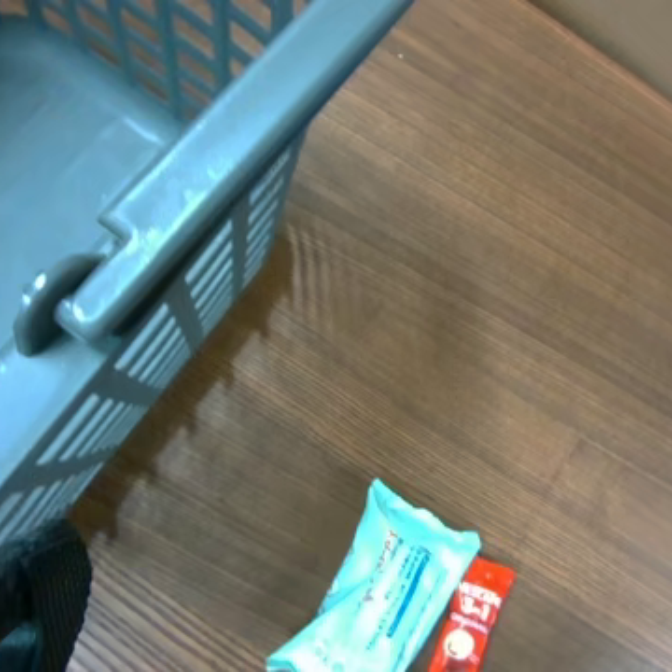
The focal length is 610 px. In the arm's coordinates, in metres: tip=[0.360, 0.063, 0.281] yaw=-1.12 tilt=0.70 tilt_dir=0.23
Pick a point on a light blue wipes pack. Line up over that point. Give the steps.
Light blue wipes pack: at (409, 559)
Spot straight below the gripper: (305, 496)
Gap right in the picture: about 0.063 m
Gap up in the picture: about -0.036 m
Picture right, in the arm's axes = (cos(yaw), sin(yaw)) = (cos(-1.12), sin(-1.12)) = (0.436, -0.900)
Picture up, in the arm's axes = (-sin(yaw), cos(yaw)) = (0.900, 0.436)
Move = gap right * picture right + gap up * picture up = 0.063 * (0.436, -0.900) + (-0.036) * (0.900, 0.436) = (-0.005, -0.072) m
New position = tip + move = (0.360, 0.063) + (-0.005, -0.072) = (0.355, -0.009) m
Distance to move = sqrt((-0.005)^2 + (-0.072)^2) = 0.072 m
Lined up before the move (within 0.02 m)? 0.072 >= 0.02, so no
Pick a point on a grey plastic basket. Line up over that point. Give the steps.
Grey plastic basket: at (2, 157)
Spot straight below the gripper: (305, 496)
Gap right in the picture: about -0.190 m
Gap up in the picture: about 0.197 m
Picture right, in the arm's axes = (cos(yaw), sin(yaw)) = (cos(-1.12), sin(-1.12)) = (0.436, -0.900)
Picture up, in the arm's axes = (-sin(yaw), cos(yaw)) = (0.900, 0.436)
Move = gap right * picture right + gap up * picture up = -0.190 * (0.436, -0.900) + 0.197 * (0.900, 0.436) = (0.094, 0.257) m
New position = tip + move = (0.360, 0.063) + (0.094, 0.257) = (0.454, 0.320) m
Distance to move = sqrt(0.094^2 + 0.257^2) = 0.274 m
Lined up before the move (within 0.02 m)? 0.274 >= 0.02, so no
